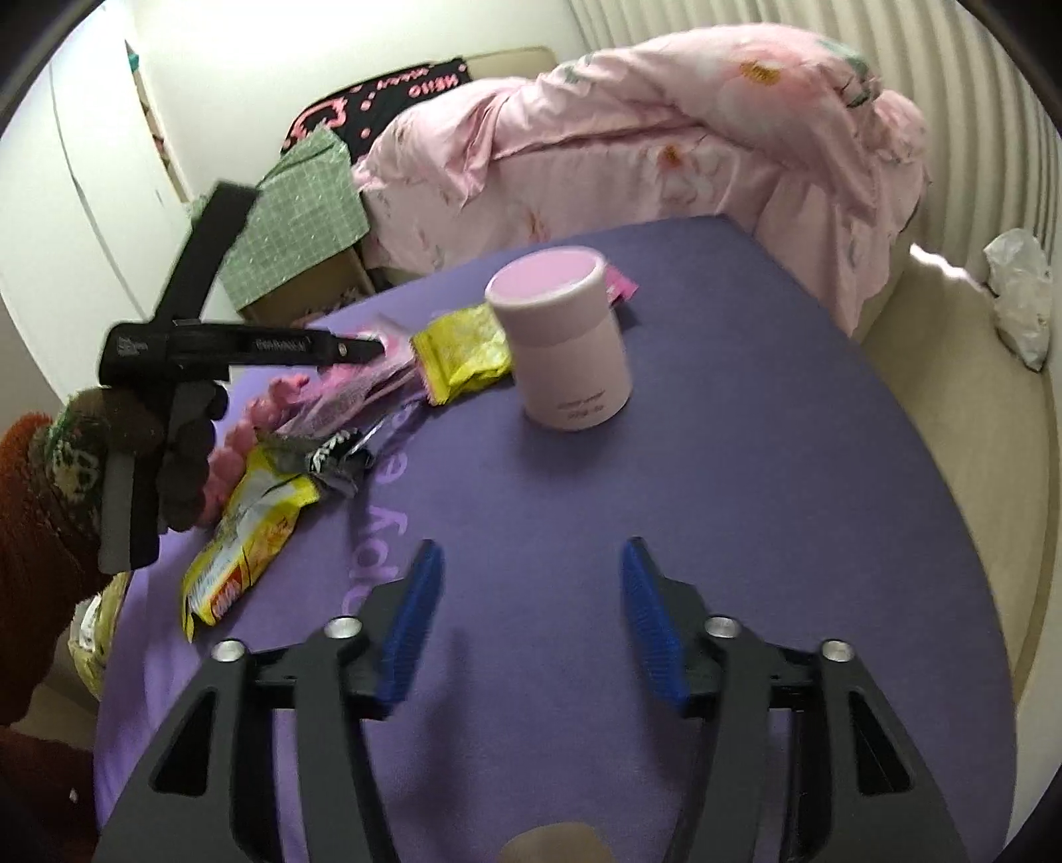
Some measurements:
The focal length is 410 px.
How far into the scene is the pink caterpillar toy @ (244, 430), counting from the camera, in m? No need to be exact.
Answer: Approximately 0.24 m.
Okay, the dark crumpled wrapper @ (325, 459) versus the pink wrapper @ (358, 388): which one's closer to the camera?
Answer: It's the dark crumpled wrapper.
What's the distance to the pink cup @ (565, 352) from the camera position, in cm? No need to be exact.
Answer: That's 15 cm.
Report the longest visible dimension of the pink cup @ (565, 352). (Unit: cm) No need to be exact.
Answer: I'd guess 8 cm.
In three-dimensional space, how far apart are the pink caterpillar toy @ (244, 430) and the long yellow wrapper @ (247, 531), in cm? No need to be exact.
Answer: Best guess: 10 cm.
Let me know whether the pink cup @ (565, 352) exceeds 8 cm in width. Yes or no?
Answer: No
